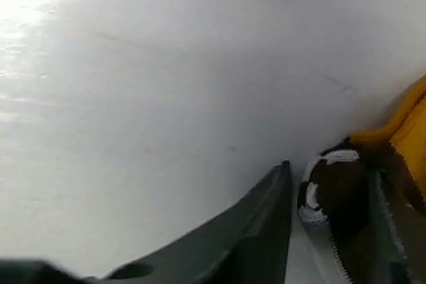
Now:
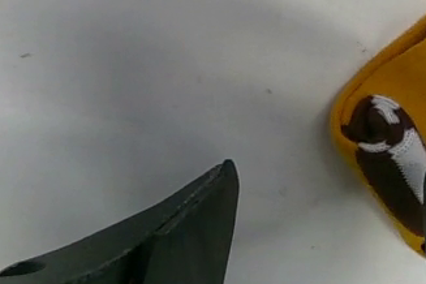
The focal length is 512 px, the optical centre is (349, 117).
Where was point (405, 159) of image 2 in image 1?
moved
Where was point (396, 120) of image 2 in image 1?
moved
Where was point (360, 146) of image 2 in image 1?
moved
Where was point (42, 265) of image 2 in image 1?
on the gripper
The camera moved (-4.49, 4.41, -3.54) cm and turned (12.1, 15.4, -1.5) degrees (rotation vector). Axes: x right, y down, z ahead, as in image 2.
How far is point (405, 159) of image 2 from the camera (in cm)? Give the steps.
In image 1: it moved, so can't triangulate
Depth ~ 17.4 cm
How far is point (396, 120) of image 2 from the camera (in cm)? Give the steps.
In image 1: it moved, so can't triangulate
Depth ~ 17.4 cm
